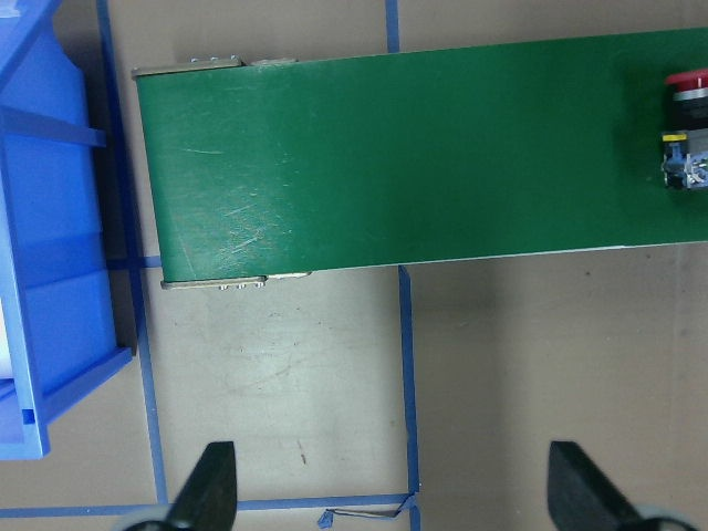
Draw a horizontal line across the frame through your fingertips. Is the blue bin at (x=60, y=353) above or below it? above
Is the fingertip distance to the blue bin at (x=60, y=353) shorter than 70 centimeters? yes
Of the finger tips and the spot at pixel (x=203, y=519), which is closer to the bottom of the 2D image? the spot at pixel (x=203, y=519)
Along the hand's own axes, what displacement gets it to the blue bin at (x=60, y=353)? 23.2 centimeters left, 3.0 centimeters down and 21.2 centimeters forward
